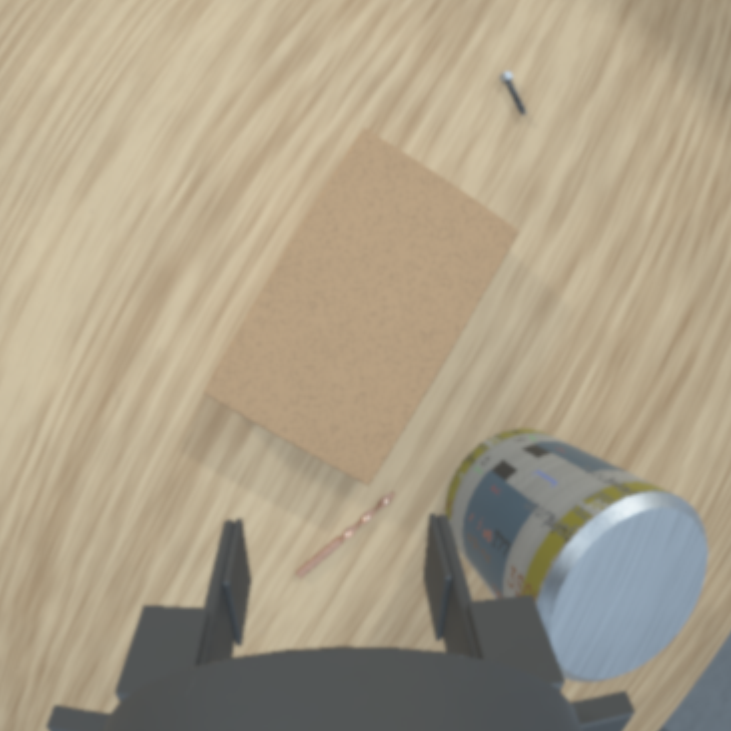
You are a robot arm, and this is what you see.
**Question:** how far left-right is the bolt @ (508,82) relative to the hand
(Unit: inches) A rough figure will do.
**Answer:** Roughly 3 inches right.

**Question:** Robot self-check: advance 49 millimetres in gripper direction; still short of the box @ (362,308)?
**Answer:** yes

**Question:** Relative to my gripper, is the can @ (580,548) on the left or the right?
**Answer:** right

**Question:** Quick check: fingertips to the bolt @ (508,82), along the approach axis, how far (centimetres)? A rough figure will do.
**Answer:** Around 16 centimetres forward.

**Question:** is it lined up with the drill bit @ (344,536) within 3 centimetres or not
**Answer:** no

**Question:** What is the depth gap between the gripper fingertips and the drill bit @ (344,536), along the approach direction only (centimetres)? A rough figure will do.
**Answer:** Roughly 9 centimetres.

